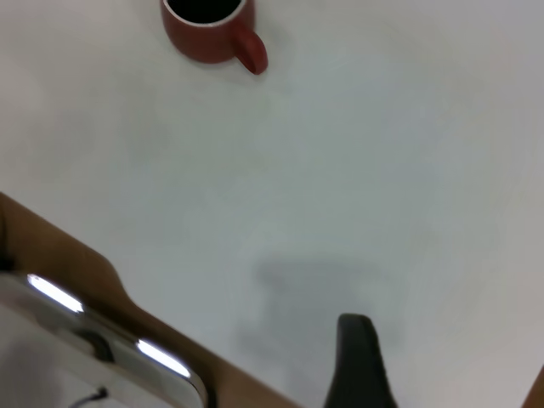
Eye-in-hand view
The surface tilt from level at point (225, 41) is 90°.
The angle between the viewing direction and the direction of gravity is 6°.
